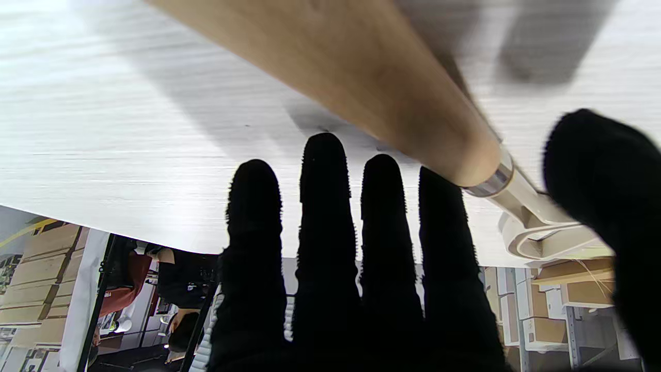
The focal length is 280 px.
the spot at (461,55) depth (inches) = 3.3
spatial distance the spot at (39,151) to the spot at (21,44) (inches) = 3.8
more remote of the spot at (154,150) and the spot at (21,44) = spot at (154,150)
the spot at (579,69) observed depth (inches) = 3.4
